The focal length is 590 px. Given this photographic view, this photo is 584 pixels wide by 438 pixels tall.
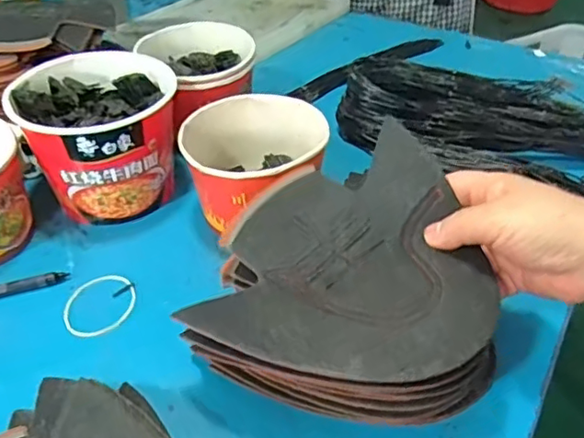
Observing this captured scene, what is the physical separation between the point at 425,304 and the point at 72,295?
27.1 centimetres

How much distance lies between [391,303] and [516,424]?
0.392ft

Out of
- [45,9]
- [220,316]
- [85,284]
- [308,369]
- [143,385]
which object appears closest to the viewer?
[308,369]

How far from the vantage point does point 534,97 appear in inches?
25.08

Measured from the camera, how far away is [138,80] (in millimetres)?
531

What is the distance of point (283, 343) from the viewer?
327 mm

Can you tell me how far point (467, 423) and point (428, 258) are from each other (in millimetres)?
108

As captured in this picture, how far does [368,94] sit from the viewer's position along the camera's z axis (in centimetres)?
57.0

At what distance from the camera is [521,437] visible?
0.358 m

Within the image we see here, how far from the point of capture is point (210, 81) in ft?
1.804

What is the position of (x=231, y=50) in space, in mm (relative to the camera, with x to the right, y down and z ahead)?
(-65, -181, 633)

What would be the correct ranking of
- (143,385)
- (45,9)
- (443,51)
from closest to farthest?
(143,385), (45,9), (443,51)

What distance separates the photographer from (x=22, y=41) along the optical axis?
22.54 inches

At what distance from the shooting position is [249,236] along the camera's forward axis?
1.284ft

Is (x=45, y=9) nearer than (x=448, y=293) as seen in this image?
No

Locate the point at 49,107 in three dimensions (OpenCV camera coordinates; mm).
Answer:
(-198, -91, 491)

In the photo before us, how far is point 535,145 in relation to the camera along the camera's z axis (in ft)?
1.840

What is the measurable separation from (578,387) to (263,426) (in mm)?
1085

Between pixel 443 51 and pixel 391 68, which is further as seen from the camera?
pixel 443 51

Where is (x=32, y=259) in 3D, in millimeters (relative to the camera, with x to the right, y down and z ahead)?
(-212, 33, 492)

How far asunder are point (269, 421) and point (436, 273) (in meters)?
0.141

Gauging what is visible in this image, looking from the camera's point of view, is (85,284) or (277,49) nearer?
(85,284)

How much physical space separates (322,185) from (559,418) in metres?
0.997
